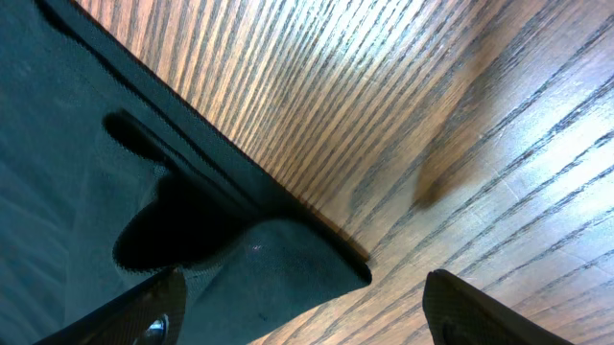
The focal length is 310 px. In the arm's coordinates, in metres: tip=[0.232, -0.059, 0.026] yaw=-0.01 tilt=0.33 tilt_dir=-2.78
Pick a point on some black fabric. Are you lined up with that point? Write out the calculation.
Black fabric: at (122, 171)
Going straight down, the gripper lands at: (331, 213)
Error right in the picture ≈ -0.099 m
Error up in the picture ≈ 0.004 m
Picture right, in the arm's axes = (cos(yaw), sin(yaw)) = (cos(-0.01), sin(-0.01)) = (1.000, -0.010)
Picture up, in the arm's axes = (-sin(yaw), cos(yaw)) = (0.010, 1.000)
Move = error right × picture right + error up × picture up = -0.099 × (1.000, -0.010) + 0.004 × (0.010, 1.000) = (-0.099, 0.005) m
New position = tip + move = (0.232, -0.059) + (-0.099, 0.005) = (0.133, -0.054) m
Distance to move = √((-0.099)² + 0.005²) = 0.099 m
Lined up (within 0.02 m)? 0.099 ≥ 0.02, so no
